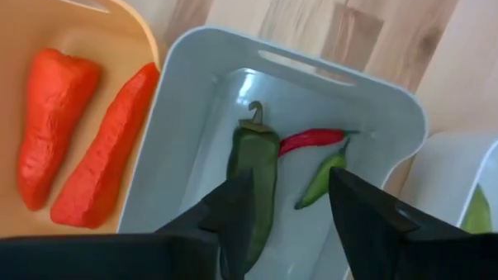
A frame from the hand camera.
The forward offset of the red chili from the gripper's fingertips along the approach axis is 9.8 centimetres.
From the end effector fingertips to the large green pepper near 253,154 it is 8.4 centimetres.
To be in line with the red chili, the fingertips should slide 2.8 centimetres right.
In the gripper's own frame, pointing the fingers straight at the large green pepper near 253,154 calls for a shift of 2.0 centimetres left and 2.4 centimetres down.
